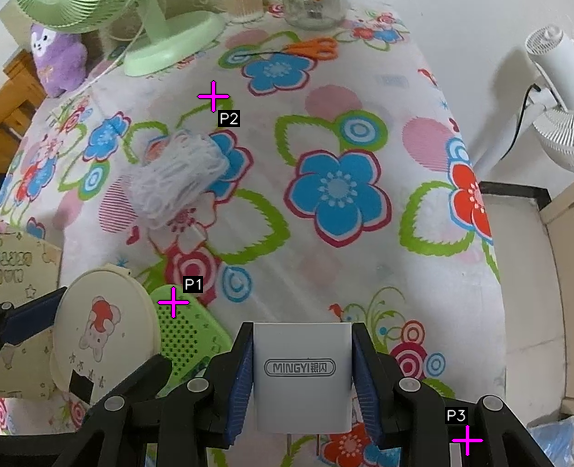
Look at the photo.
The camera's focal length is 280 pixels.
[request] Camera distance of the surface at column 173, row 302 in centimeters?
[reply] 18.8 centimeters
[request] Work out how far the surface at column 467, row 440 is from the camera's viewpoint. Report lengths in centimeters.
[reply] 5.3 centimeters
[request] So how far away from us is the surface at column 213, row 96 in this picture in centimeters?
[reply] 27.7 centimeters
